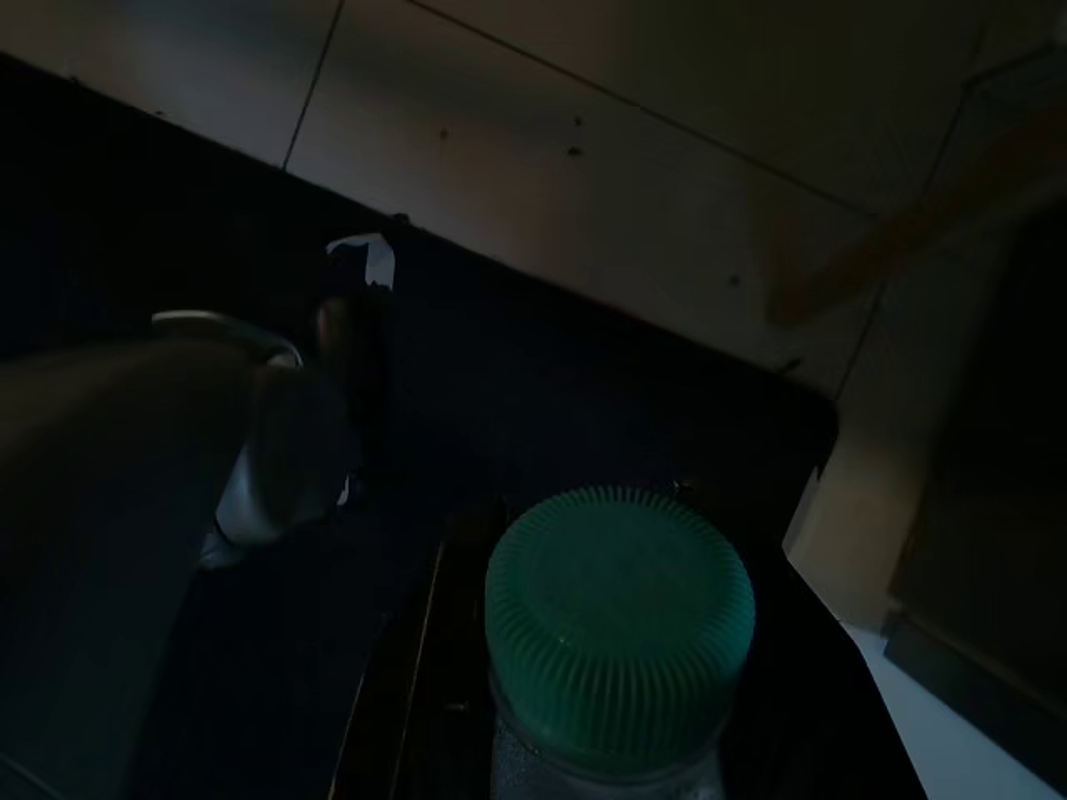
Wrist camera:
(1) In the real world, how wide is the green cap?
Solution: 25mm
(2) Give the depth of the green cap relative to the camera.
Solution: 63mm
